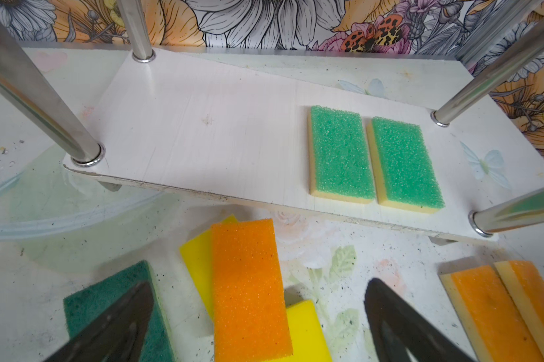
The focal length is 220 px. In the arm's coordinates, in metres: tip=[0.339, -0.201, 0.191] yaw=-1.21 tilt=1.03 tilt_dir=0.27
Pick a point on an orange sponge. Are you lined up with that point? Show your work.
Orange sponge: at (251, 332)
Where the gripper would land if lowered vertically: (236, 306)
Error right in the image ≈ 0.015 m
Error up in the image ≈ -0.019 m
Image right, in the arm's axes = (cos(yaw), sin(yaw)) = (cos(-1.21), sin(-1.21)) = (0.353, -0.936)
Image up, in the arm's axes = (-sin(yaw), cos(yaw)) = (0.936, 0.353)
Move = error right * image right + error up * image up = 0.015 * (0.353, -0.936) + (-0.019) * (0.936, 0.353) = (-0.012, -0.021) m
Target = tip + move = (0.339, -0.201) + (-0.012, -0.021) = (0.327, -0.222) m
Length of the move = sqrt((-0.012)^2 + (-0.021)^2) = 0.024 m
Lined up (within 0.02 m)? 0.024 >= 0.02, so no
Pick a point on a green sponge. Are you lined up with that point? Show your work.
Green sponge: at (341, 177)
Where the gripper would land if lowered vertically: (236, 306)
Error right in the image ≈ 0.107 m
Error up in the image ≈ 0.114 m
Image right, in the arm's axes = (cos(yaw), sin(yaw)) = (cos(-1.21), sin(-1.21)) = (0.353, -0.936)
Image up, in the arm's axes = (-sin(yaw), cos(yaw)) = (0.936, 0.353)
Move = error right * image right + error up * image up = 0.107 * (0.353, -0.936) + 0.114 * (0.936, 0.353) = (0.144, -0.060) m
Target = tip + move = (0.339, -0.201) + (0.144, -0.060) = (0.483, -0.261) m
Length of the move = sqrt(0.144^2 + (-0.060)^2) = 0.156 m
Lined up (within 0.02 m)? 0.156 >= 0.02, so no
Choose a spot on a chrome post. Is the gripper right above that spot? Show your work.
Chrome post: at (509, 61)
Where the gripper would land if lowered vertically: (236, 306)
Error right in the image ≈ 0.302 m
Error up in the image ≈ 0.229 m
Image right, in the arm's axes = (cos(yaw), sin(yaw)) = (cos(-1.21), sin(-1.21)) = (0.353, -0.936)
Image up, in the arm's axes = (-sin(yaw), cos(yaw)) = (0.936, 0.353)
Move = error right * image right + error up * image up = 0.302 * (0.353, -0.936) + 0.229 * (0.936, 0.353) = (0.321, -0.202) m
Target = tip + move = (0.339, -0.201) + (0.321, -0.202) = (0.660, -0.403) m
Length of the move = sqrt(0.321^2 + (-0.202)^2) = 0.379 m
Lined up (within 0.02 m)? 0.379 >= 0.02, so no
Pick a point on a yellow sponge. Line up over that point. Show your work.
Yellow sponge: at (310, 358)
Where the gripper would land if lowered vertically: (236, 306)
Error right in the image ≈ 0.077 m
Error up in the image ≈ -0.041 m
Image right, in the arm's axes = (cos(yaw), sin(yaw)) = (cos(-1.21), sin(-1.21)) = (0.353, -0.936)
Image up, in the arm's axes = (-sin(yaw), cos(yaw)) = (0.936, 0.353)
Move = error right * image right + error up * image up = 0.077 * (0.353, -0.936) + (-0.041) * (0.936, 0.353) = (-0.011, -0.087) m
Target = tip + move = (0.339, -0.201) + (-0.011, -0.087) = (0.328, -0.288) m
Length of the move = sqrt((-0.011)^2 + (-0.087)^2) = 0.088 m
Lined up before the move (within 0.02 m)? 0.088 >= 0.02, so no
